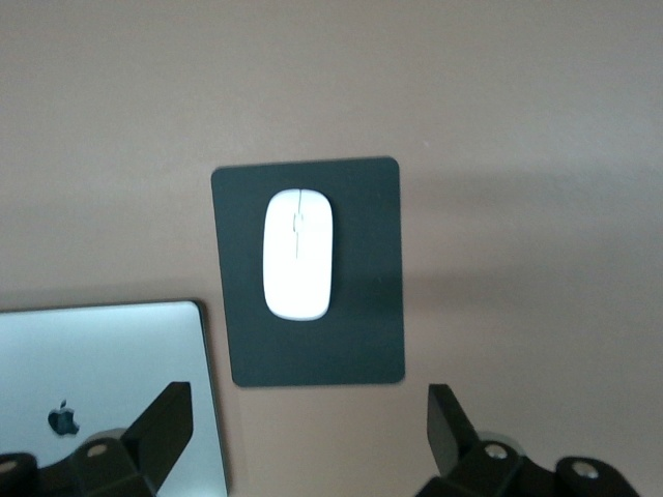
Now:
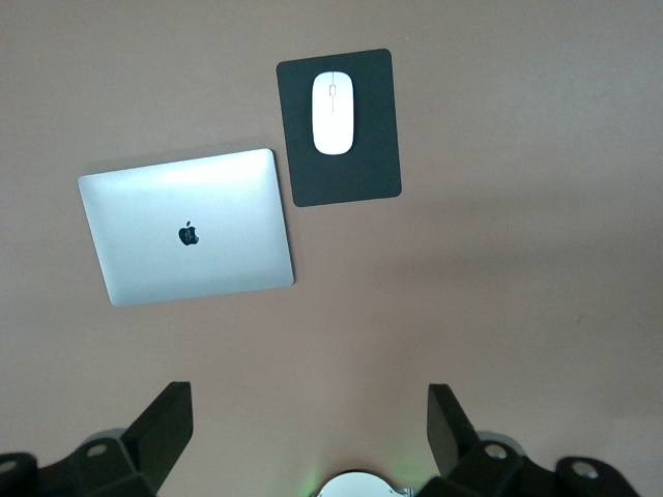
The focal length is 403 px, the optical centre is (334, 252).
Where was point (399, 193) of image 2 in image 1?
[400, 378]
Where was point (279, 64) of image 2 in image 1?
[216, 171]
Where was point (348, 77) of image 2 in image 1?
[326, 200]
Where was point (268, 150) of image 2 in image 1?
[192, 303]
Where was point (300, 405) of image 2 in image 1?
out of view
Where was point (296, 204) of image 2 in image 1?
[236, 382]
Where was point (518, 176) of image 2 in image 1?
[593, 367]
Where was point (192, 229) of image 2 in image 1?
[68, 413]
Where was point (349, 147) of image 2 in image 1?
[323, 310]
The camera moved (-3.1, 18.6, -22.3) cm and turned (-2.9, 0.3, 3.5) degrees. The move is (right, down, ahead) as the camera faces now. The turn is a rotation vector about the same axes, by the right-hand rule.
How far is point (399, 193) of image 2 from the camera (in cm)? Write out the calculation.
Match in image 1: (400, 378)
Lens distortion: small
With the camera's turn undone = (400, 378) rotated by (2.9, -0.3, -3.5) degrees = (404, 352)
Parallax in y = 352 − 193 = 159 px
Pixels from centre = 352 − 252 = 100 px
Depth = (focal length × move down − pixels from centre × move ahead) / parallax = (403 × 18.6 − 100 × (-22.3)) / 159 = (7495.8 − (-2230)) / 159 = 9725.8 / 159 = 61.2 cm
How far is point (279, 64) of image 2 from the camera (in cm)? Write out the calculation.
Match in image 1: (216, 171)
Lens distortion: small
With the camera's turn undone = (216, 171) rotated by (2.9, -0.3, -3.5) degrees = (207, 157)
Parallax in y = 157 − 64 = 93 px
Pixels from centre = 157 − 252 = -95 px
Depth = (focal length × move down − pixels from centre × move ahead) / parallax = (403 × 18.6 − (-95) × (-22.3)) / 93 = (7495.8 − 2118.5) / 93 = 5377.3 / 93 = 57.8 cm
